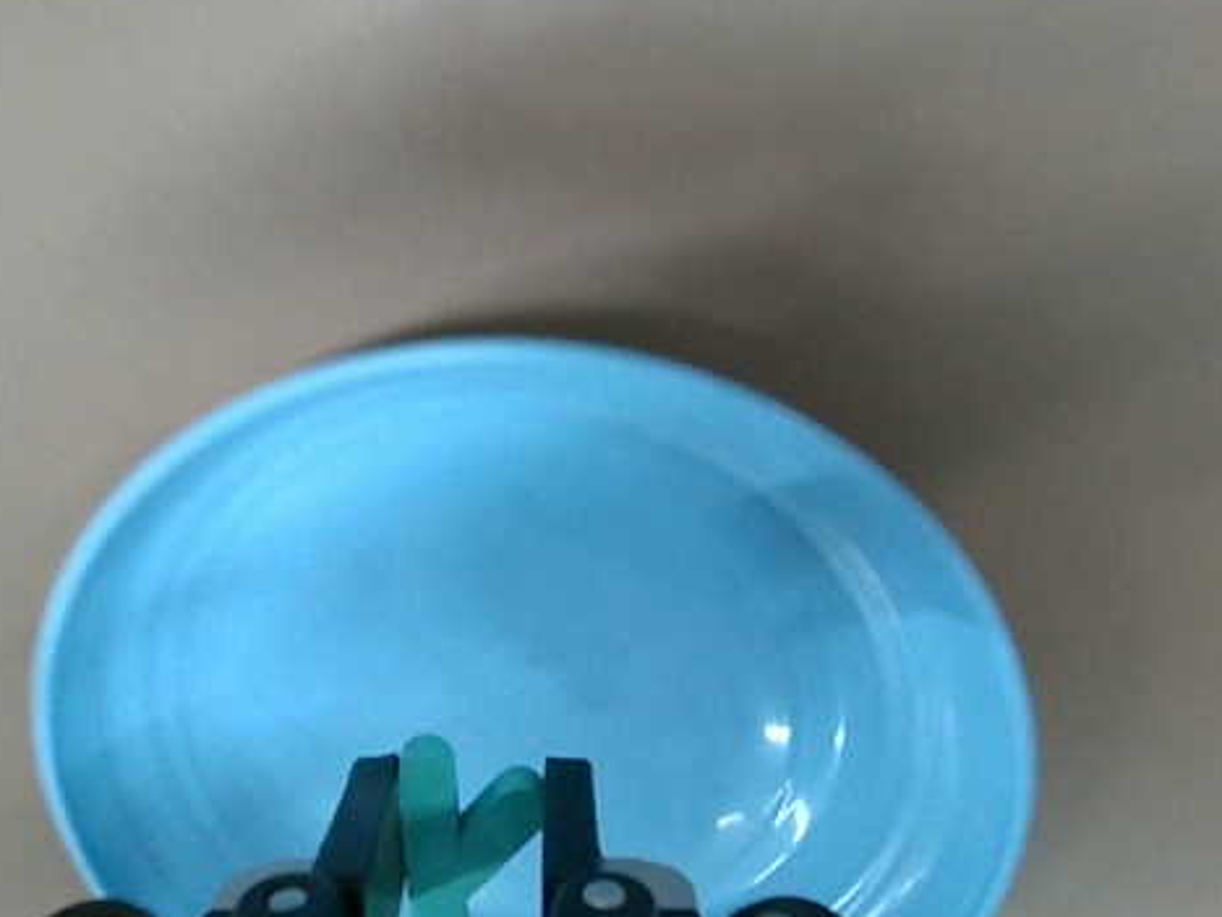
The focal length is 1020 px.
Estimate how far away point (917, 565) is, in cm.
17.8
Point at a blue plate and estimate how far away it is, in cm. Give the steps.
Position in the image: (528, 552)
Edges: (44, 614), (1021, 677)
Apparent size = √((1021 - 44)² + (677 - 614)²) = 979 px
Actual size ≈ 18.1 cm
Distance = focal length · actual size / apparent size = 1020 · 18.1 / 979 = 18.9 cm
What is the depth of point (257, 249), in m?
0.188
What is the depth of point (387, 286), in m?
0.189
